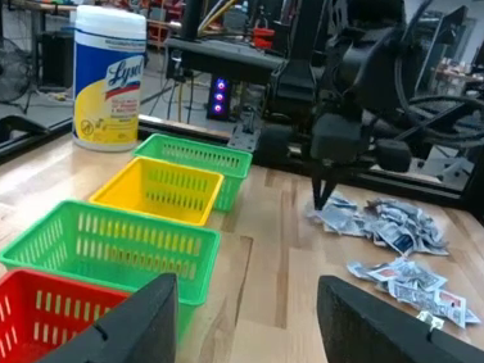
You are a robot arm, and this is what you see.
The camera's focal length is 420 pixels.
distance, fingertips to the yellow bin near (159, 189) - 397 millimeters
